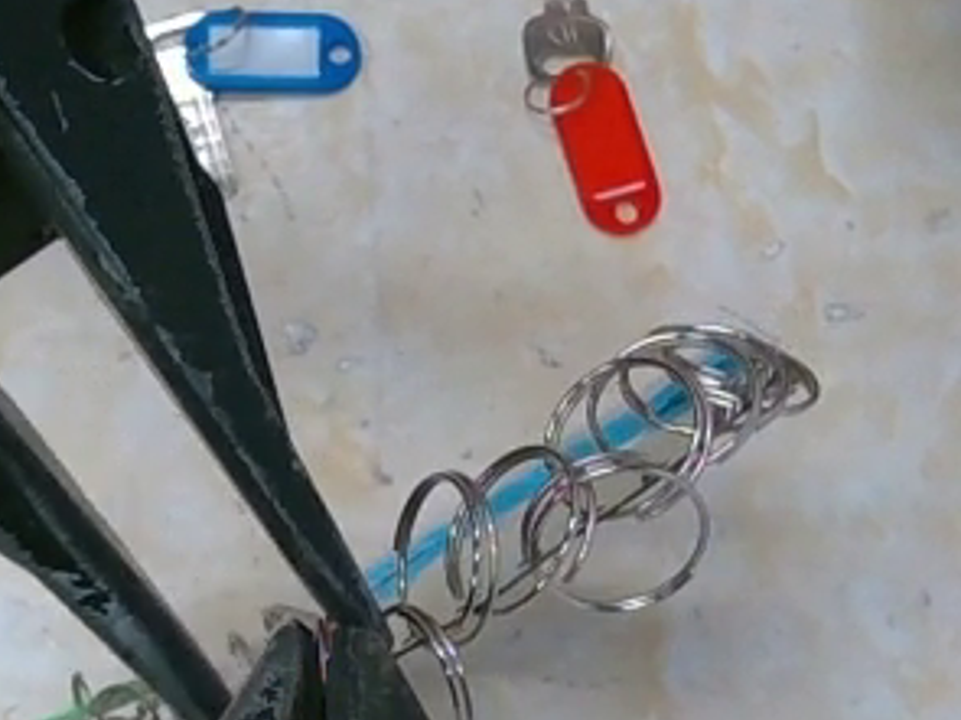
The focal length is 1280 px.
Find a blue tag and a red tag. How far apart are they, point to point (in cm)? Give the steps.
Blue tag: pixel (242, 50), depth ≈ 34.7 cm
Red tag: pixel (610, 164), depth ≈ 34.5 cm
Gap in the image plane ≈ 10.5 cm
Depth gap = 34.7 − 34.5 = 0.2 cm
Straight-line distance = √(gap in the image plane² + depth gap²) = √(10.5² + 0.2²) = 10.5 cm
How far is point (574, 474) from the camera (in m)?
0.333
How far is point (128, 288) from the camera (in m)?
0.139
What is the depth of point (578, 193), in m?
0.345
